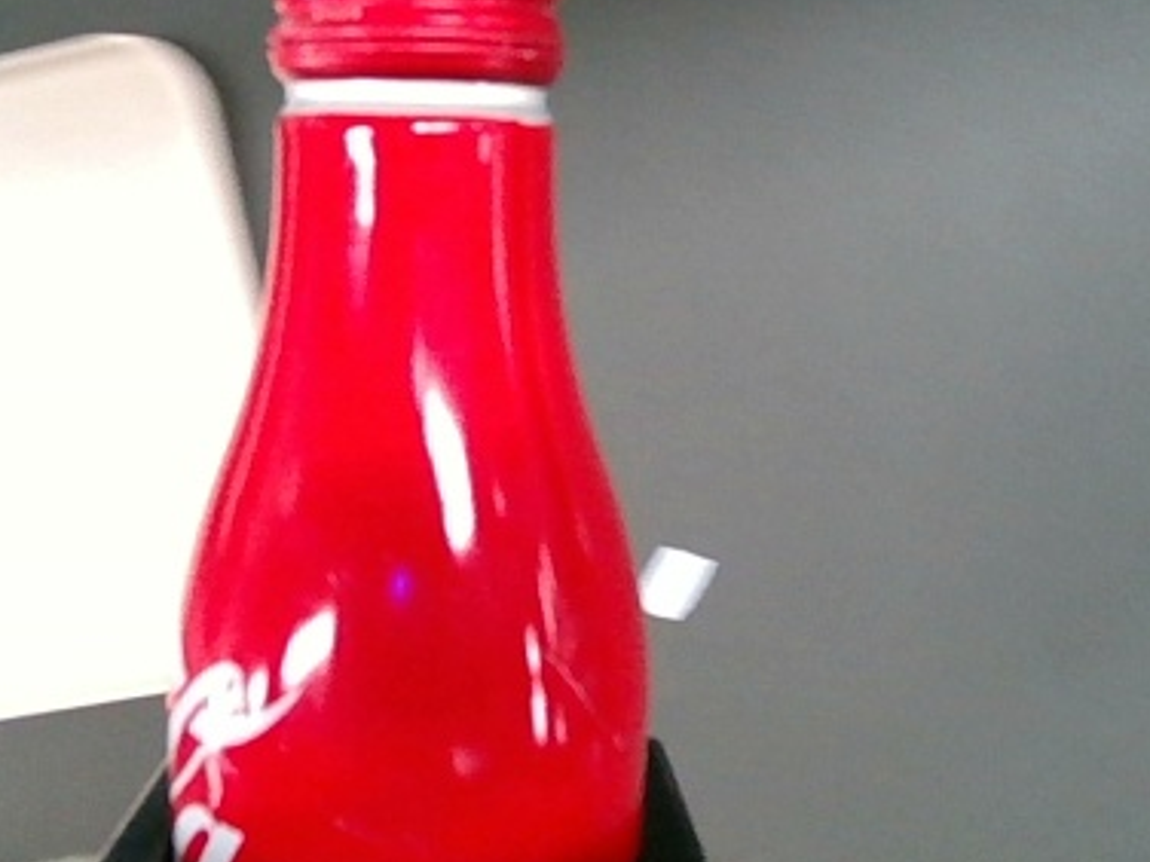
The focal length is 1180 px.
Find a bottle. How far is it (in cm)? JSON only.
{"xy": [408, 713], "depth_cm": 10.6}
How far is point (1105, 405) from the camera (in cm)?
46.1
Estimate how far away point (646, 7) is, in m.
0.450
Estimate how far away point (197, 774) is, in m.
0.113
